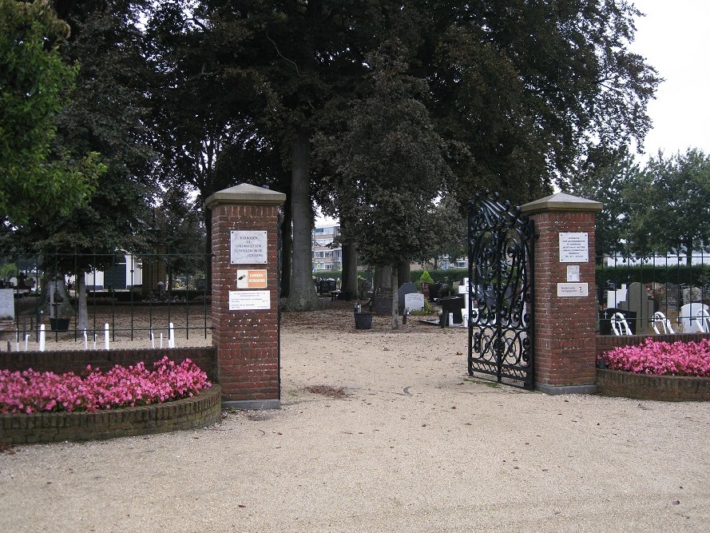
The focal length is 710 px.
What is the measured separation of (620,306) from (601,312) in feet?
6.14

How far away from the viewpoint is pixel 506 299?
10.8m

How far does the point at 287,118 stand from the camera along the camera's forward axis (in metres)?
25.7

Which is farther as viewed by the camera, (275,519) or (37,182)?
(37,182)

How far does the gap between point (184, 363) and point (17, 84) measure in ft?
11.9

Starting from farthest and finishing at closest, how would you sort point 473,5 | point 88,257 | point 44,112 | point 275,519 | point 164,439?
point 473,5 > point 88,257 > point 164,439 > point 44,112 > point 275,519

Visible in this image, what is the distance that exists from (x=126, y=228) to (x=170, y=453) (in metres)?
12.4

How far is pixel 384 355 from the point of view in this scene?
1432 centimetres

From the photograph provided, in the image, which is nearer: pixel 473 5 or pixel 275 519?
pixel 275 519

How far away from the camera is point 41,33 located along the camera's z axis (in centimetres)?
570

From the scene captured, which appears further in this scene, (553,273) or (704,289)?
(704,289)

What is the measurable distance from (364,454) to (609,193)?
5858 cm

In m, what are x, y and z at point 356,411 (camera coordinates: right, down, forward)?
(0.02, 1.71, 8.39)

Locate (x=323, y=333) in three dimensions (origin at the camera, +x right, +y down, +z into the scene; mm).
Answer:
(-846, 1823, 19373)

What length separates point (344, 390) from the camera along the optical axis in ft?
32.9

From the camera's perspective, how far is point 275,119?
24.7m

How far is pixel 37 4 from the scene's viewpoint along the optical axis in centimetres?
562

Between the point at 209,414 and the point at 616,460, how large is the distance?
4029 millimetres

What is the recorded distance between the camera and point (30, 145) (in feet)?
18.9

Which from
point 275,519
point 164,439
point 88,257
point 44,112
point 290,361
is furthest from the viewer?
point 88,257

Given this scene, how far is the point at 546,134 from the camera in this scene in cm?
2529

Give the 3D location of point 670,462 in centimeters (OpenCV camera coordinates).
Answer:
(273, 170, 619)

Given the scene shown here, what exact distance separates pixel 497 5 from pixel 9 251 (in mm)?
17686
